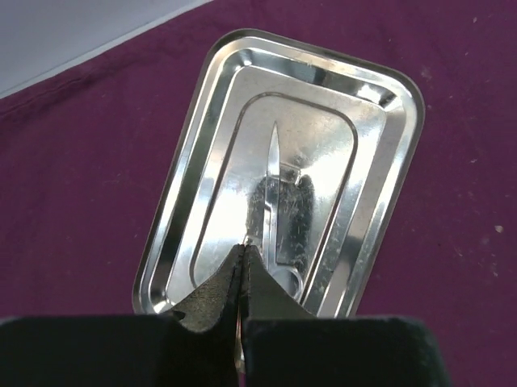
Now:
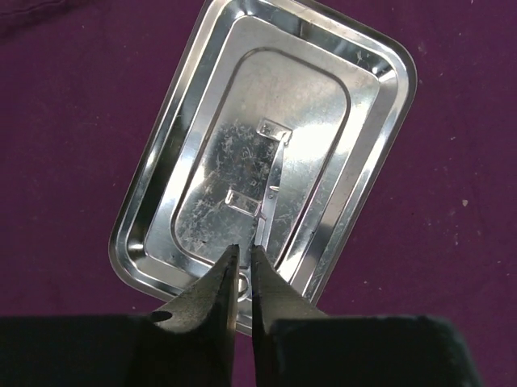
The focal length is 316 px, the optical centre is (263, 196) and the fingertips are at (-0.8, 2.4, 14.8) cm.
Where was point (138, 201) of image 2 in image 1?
[158, 249]
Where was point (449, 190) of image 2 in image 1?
[478, 216]
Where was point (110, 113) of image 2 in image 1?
[129, 169]
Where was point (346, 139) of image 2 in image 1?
[356, 172]
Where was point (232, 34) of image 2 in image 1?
[234, 84]
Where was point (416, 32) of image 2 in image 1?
[417, 59]
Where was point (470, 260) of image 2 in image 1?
[516, 293]
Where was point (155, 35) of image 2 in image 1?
[164, 95]
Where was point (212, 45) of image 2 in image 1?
[216, 97]
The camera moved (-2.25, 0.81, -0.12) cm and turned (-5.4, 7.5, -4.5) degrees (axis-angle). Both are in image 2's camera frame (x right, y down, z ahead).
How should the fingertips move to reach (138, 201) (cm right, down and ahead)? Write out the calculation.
Match in image 1: (158, 249)
Lens distortion: small
With the camera's turn undone = (158, 249) rotated by (5.4, -7.5, 4.5) degrees = (108, 210)
Disparity in x = 108 - 138 = -30 px
Pixels from centre = 108 - 263 = -155 px
Depth = (focal length · move right - pixels from centre · move ahead) / disparity = (316 · (-2.25) - (-155) · (-0.12)) / (-30) = (-711 - 18.6) / (-30) = -729.6 / (-30) = 24.3 cm
Right of the camera = (x - centre x) · depth / focal length = (138 - 263) · 24.3 / 316 = -9.6 cm
Down from the camera = (y - centre y) · depth / focal length = (201 - 196) · 24.3 / 316 = 0.4 cm
From the fingertips = (right, down, depth) - fingertips = (-9.6, 0.4, 24.3) - (-0.8, 2.4, 14.8) = (-8.8, -2.0, 9.5) cm
Between the fingers? no
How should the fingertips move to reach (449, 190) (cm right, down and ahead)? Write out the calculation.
Match in image 1: (478, 216)
Lens distortion: small
With the camera's turn undone = (478, 216) rotated by (5.4, -7.5, 4.5) degrees = (421, 200)
Disparity in x = 421 - 449 = -28 px
Pixels from centre = 421 - 263 = 158 px
Depth = (focal length · move right - pixels from centre · move ahead) / disparity = (316 · (-2.25) - 158 · (-0.12)) / (-28) = (-711 - (-18.96)) / (-28) = -692.04 / (-28) = 24.7 cm
Right of the camera ≈ 14.7 cm
Down from the camera ≈ -0.4 cm
From the fingertips = (right, down, depth) - fingertips = (14.7, -0.4, 24.7) - (-0.8, 2.4, 14.8) = (15.5, -2.8, 9.9) cm
Between the fingers? no
